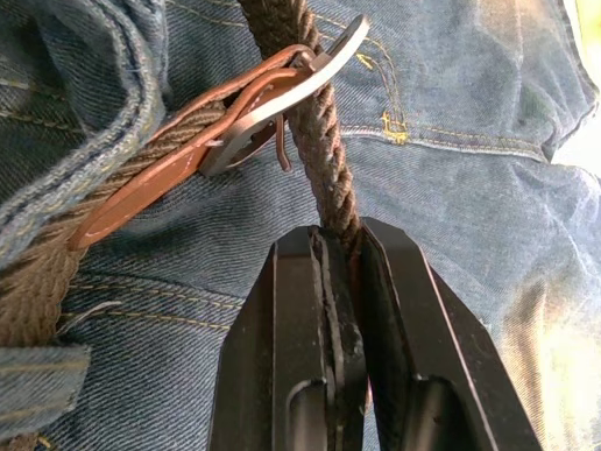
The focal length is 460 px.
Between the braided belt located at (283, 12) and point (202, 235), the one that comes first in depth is the braided belt located at (283, 12).
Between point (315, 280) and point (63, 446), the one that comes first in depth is point (315, 280).
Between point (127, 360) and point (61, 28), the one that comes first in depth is point (61, 28).
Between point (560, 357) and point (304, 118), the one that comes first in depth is point (304, 118).
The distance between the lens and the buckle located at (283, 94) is 84mm.
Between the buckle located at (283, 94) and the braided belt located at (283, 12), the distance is 33mm.
